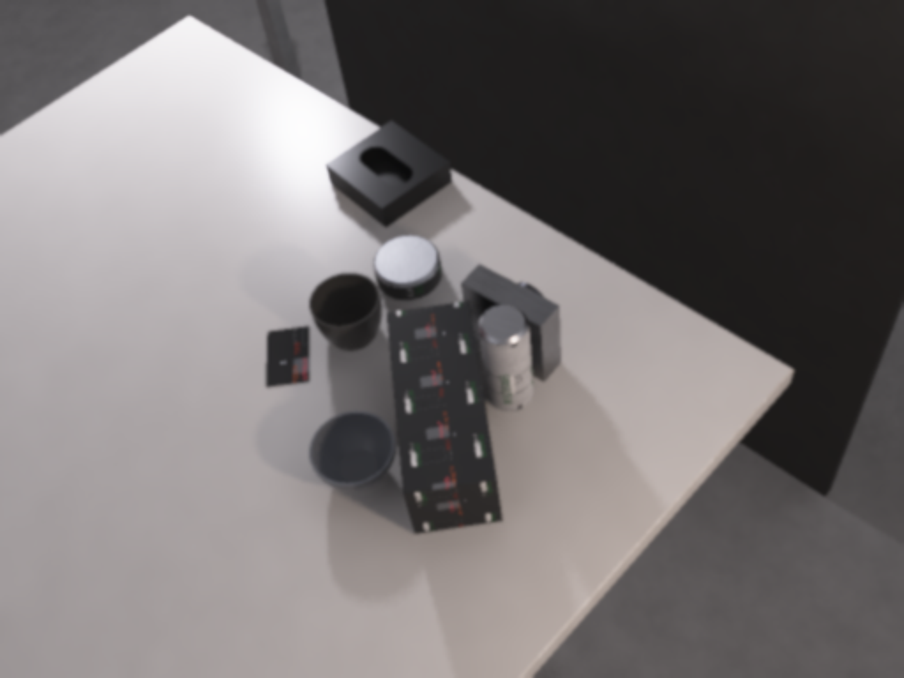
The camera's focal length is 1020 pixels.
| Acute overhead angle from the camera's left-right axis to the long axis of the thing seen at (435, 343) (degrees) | 84° |
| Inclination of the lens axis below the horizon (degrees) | 52° |
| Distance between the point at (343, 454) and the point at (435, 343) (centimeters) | 16 cm |
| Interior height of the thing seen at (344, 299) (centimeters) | 6 cm |
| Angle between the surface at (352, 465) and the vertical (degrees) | 89° |
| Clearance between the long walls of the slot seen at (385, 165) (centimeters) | 4 cm |
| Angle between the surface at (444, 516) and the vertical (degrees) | 0° |
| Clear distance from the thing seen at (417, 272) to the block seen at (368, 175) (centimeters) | 5 cm |
